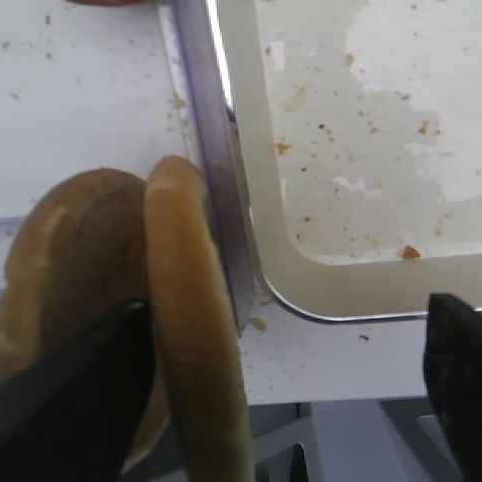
(1) In the gripper's frame, what's the up/down move from the current aim to the tan bun located at x=192, y=305, in centimeters?
Solution: 1.7 centimetres up
(2) Is the tan bun located at x=192, y=305 left or right of the gripper, and by how much, in centimeters?
Solution: 2.0 centimetres to the left
